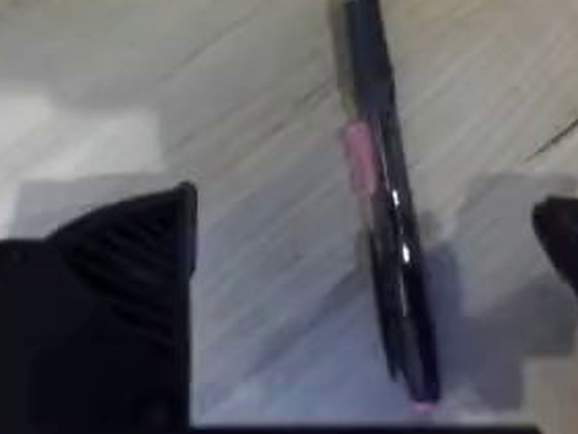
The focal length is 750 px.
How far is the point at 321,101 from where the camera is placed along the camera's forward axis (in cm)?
23.8

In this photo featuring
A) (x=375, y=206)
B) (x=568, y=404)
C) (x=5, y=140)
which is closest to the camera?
(x=5, y=140)

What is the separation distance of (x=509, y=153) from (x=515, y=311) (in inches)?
2.03

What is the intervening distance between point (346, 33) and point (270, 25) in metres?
0.025

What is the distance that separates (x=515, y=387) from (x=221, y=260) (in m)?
0.106

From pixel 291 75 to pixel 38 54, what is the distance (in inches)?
3.08

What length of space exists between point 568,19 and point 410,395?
0.133 metres

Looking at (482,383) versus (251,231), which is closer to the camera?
(251,231)

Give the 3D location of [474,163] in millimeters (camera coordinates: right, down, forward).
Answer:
(59, -18, 251)

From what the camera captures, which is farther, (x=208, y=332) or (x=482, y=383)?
(x=482, y=383)

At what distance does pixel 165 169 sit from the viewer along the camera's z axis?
22.7 cm

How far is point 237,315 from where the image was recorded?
235mm

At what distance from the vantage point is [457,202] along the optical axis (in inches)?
9.85

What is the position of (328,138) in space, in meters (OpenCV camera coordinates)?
(0.012, -0.025, 0.239)

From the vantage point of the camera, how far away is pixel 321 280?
24.1 centimetres

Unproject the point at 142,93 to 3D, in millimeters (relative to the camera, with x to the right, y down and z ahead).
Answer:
(-45, -38, 224)

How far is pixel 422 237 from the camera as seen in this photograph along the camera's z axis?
248 millimetres

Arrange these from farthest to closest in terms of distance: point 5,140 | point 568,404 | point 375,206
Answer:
1. point 568,404
2. point 375,206
3. point 5,140

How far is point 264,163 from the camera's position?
23.4 centimetres

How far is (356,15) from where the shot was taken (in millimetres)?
230

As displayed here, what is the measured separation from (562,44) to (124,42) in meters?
0.144

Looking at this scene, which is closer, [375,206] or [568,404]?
[375,206]

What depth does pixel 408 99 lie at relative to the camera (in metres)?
0.245
